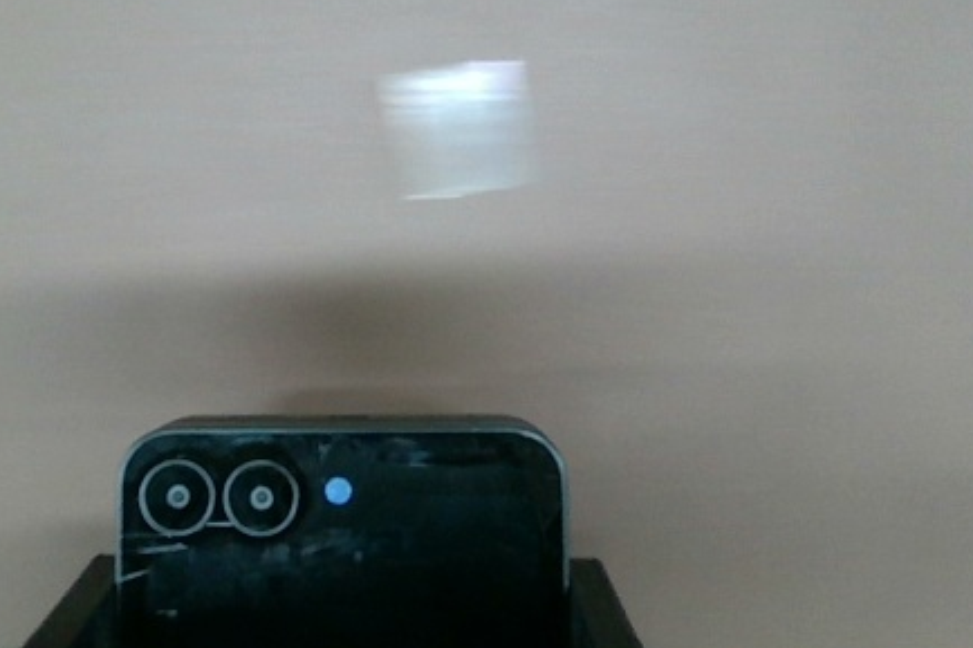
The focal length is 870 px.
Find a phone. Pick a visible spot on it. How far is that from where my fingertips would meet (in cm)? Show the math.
Where the fingertips would meet: at (347, 589), depth ~ 16.4 cm
Phone: at (341, 588), depth ~ 13.2 cm
Forward = object depth - fingertip depth = 13.2 - 16.4 = -3.2 cm
Right of the fingertips ~ 0.1 cm
Down from the fingertips ~ -1.2 cm
Total distance = sqrt(forward**2 + right**2 + down**2) = sqrt((-3.2)**2 + 0.1**2 + (-1.2)**2) = 3.4 cm
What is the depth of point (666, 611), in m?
0.216
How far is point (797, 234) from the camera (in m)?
0.209
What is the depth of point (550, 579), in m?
0.134
